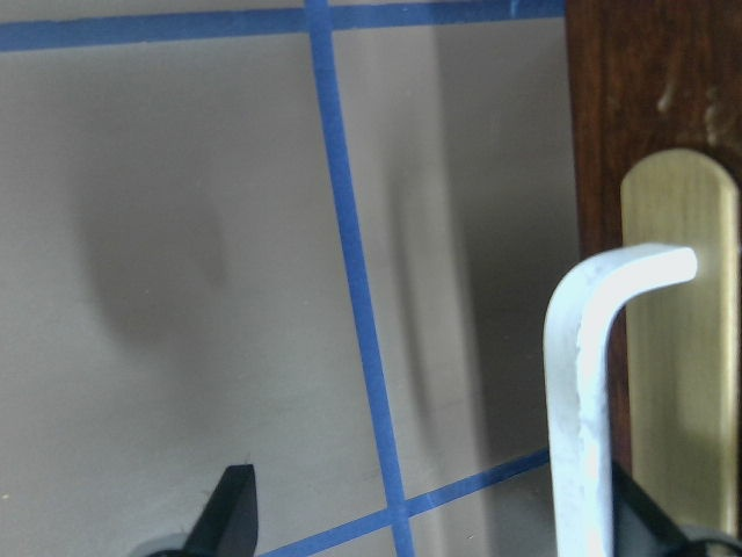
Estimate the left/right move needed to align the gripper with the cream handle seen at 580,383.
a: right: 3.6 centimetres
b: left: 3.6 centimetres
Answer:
a: right: 3.6 centimetres
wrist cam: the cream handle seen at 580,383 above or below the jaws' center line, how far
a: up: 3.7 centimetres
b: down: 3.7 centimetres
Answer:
a: up: 3.7 centimetres
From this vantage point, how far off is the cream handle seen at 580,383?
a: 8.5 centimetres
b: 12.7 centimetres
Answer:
b: 12.7 centimetres
